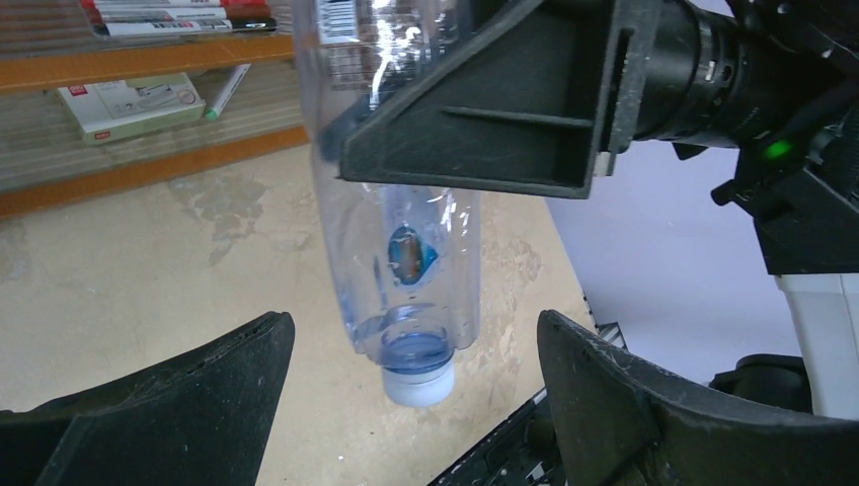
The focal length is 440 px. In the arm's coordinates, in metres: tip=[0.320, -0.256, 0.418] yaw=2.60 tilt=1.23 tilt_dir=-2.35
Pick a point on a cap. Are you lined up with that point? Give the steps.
Cap: pixel (415, 390)
Spot straight below the gripper: (389, 324)
Error right in the picture: about 0.019 m
Error up in the picture: about -0.024 m
Picture right, in the arm's axes = (cos(yaw), sin(yaw)) = (cos(2.60), sin(2.60)) = (-0.857, 0.516)
Picture up, in the arm's axes = (-sin(yaw), cos(yaw)) = (-0.516, -0.857)
Move = error right * picture right + error up * picture up = 0.019 * (-0.857, 0.516) + (-0.024) * (-0.516, -0.857) = (-0.004, 0.030) m
Target = tip + move = (0.320, -0.256) + (-0.004, 0.030) = (0.316, -0.226) m
Length of the move = sqrt((-0.004)^2 + 0.030^2) = 0.030 m
Lined up (within 0.02 m)? 0.030 >= 0.02, so no
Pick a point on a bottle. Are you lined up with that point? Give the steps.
Bottle: pixel (401, 230)
Spot straight below the gripper: (389, 324)
Error right in the picture: about -0.008 m (measured in the arm's xy plane; from this camera angle, the point appears right of the landing spot)
Error up in the picture: about 0.029 m
Picture right, in the arm's axes = (cos(yaw), sin(yaw)) = (cos(2.60), sin(2.60)) = (-0.857, 0.516)
Picture up, in the arm's axes = (-sin(yaw), cos(yaw)) = (-0.516, -0.857)
Move = error right * picture right + error up * picture up = -0.008 * (-0.857, 0.516) + 0.029 * (-0.516, -0.857) = (-0.008, -0.029) m
Target = tip + move = (0.320, -0.256) + (-0.008, -0.029) = (0.312, -0.285) m
Length of the move = sqrt((-0.008)^2 + (-0.029)^2) = 0.030 m
Lined up (within 0.02 m)? 0.030 >= 0.02, so no
